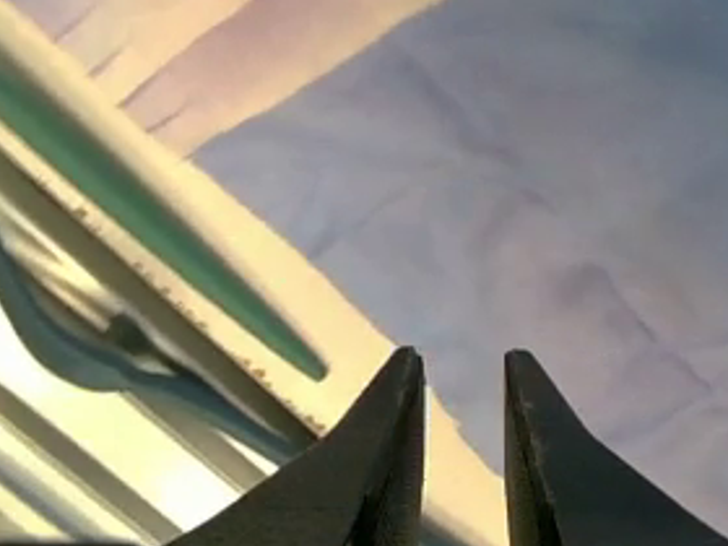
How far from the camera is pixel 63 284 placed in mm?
228

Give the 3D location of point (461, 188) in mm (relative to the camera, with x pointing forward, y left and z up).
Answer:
(198, -19, 17)

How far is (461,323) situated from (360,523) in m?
0.132

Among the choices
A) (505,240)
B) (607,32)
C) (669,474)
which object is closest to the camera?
(607,32)

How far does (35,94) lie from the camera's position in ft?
0.681

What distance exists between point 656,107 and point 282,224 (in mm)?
78

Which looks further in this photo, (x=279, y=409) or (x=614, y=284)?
(x=279, y=409)

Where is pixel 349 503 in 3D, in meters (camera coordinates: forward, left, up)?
(0.089, 0.001, -0.020)

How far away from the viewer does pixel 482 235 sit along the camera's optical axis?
20.2 centimetres

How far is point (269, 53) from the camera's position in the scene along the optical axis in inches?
7.56

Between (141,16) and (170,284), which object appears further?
(170,284)

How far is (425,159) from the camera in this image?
19.6 centimetres

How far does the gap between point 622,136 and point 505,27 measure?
0.098 ft

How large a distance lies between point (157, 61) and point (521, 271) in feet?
0.268

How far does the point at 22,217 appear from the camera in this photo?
223 millimetres

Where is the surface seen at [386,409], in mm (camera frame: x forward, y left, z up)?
(115, -3, -15)

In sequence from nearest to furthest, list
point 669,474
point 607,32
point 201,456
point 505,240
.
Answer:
point 607,32 → point 505,240 → point 669,474 → point 201,456

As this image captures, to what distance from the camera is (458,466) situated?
0.233 meters

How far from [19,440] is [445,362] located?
0.106 meters

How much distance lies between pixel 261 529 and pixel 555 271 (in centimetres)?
13.1

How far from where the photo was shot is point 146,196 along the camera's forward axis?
21.4 cm

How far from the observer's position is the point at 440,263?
0.207 m

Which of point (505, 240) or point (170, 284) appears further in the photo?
point (170, 284)
